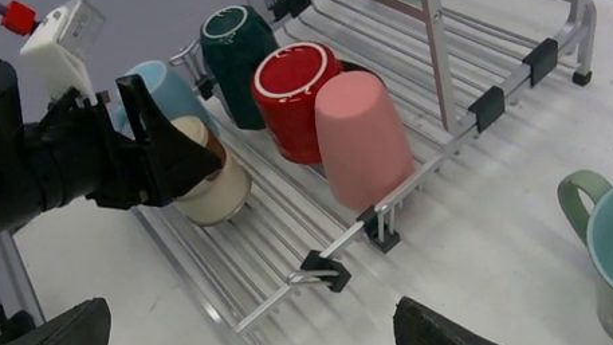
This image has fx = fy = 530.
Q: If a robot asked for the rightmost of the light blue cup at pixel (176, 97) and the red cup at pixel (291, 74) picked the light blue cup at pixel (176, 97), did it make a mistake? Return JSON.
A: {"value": "yes"}
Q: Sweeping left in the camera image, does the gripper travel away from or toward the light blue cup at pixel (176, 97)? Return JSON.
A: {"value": "toward"}
